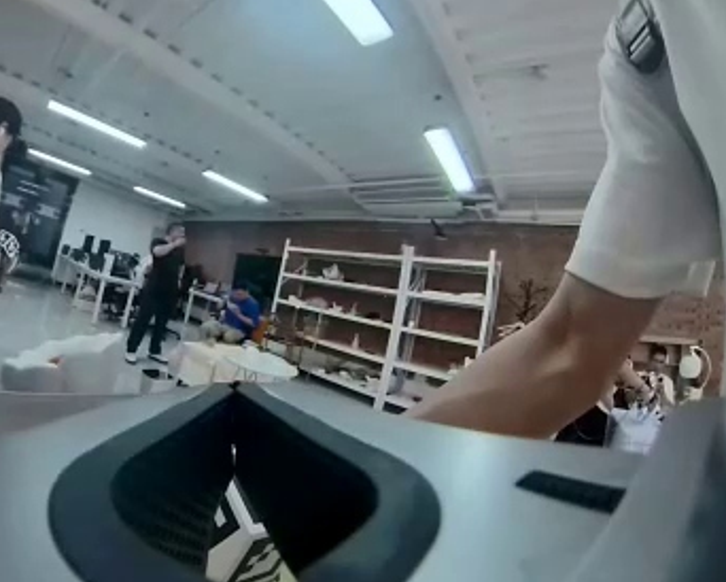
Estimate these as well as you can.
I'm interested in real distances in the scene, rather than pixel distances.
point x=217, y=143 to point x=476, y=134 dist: 3.20 m
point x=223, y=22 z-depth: 1.71 m
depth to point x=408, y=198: 4.64 m
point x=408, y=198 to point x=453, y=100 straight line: 1.99 m
